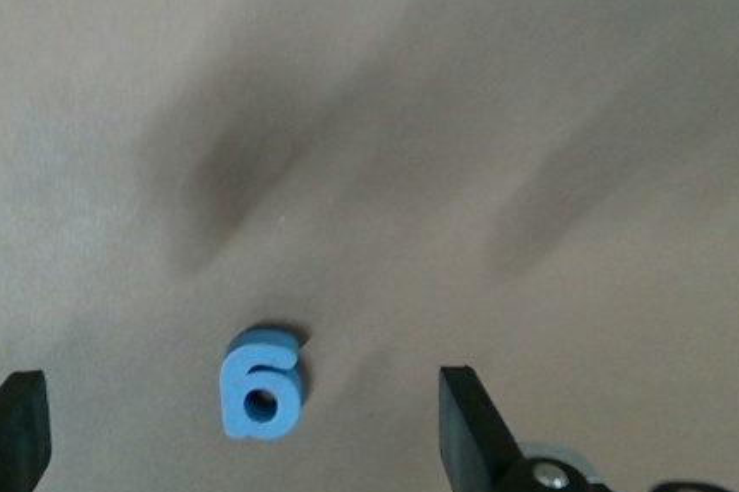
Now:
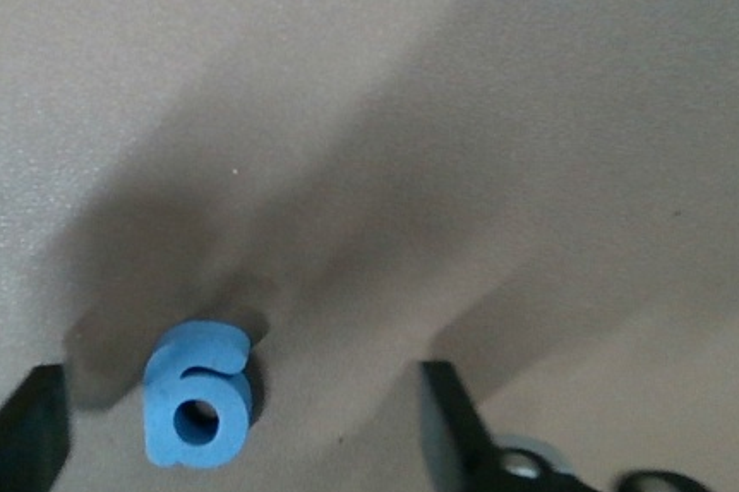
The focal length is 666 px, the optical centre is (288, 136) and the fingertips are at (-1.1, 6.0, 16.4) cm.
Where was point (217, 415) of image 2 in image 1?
[276, 400]
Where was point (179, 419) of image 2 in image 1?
[247, 403]
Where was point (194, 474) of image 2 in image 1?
[260, 443]
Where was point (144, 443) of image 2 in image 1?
[222, 421]
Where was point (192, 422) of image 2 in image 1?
[258, 405]
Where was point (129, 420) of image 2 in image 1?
[209, 405]
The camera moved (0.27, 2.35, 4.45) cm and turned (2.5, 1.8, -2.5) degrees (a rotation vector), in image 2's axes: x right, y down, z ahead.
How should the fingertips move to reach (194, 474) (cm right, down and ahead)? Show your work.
In image 1: (260, 443)
Lens distortion: small
Without the rotation = (260, 443) rotated by (-2.5, -1.8, 2.5) degrees = (224, 478)
Disparity in x = 224 - 194 = 30 px
Pixels from centre = 224 - 288 = -64 px
Depth = (focal length · move right - pixels from centre · move ahead) / disparity = (666 · 0.27 - (-64) · 4.45) / 30 = (179.82 - (-284.8)) / 30 = 464.62 / 30 = 15.5 cm
Right of the camera = (x - centre x) · depth / focal length = (194 - 288) · 15.5 / 666 = -2.2 cm
Down from the camera = (y - centre y) · depth / focal length = (474 - 136) · 15.5 / 666 = 7.9 cm
From the fingertips = (right, down, depth) - fingertips = (-2.2, 7.9, 15.5) - (-1.1, 6.0, 16.4) = (-1.1, 1.9, -0.9) cm
If I closed now, would that point be between the fingertips? no
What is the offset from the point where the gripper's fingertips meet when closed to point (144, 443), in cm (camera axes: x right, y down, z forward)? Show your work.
In image 1: (222, 421)
Lens distortion: small
Without the rotation = (222, 421) rotated by (-2.5, -1.8, 2.5) degrees = (186, 454)
Disparity in x = 186 - 144 = 42 px
Pixels from centre = 186 - 288 = -102 px
Depth = (focal length · move right - pixels from centre · move ahead) / disparity = (666 · 0.27 - (-102) · 4.45) / 42 = (179.82 - (-453.9)) / 42 = 633.72 / 42 = 15.1 cm
Right of the camera = (x - centre x) · depth / focal length = (144 - 288) · 15.1 / 666 = -3.3 cm
Down from the camera = (y - centre y) · depth / focal length = (443 - 136) · 15.1 / 666 = 7.0 cm
From the fingertips = (right, down, depth) - fingertips = (-3.3, 7.0, 15.1) - (-1.1, 6.0, 16.4) = (-2.2, 1.0, -1.3) cm
If I closed now, would that point be between the fingertips? maybe
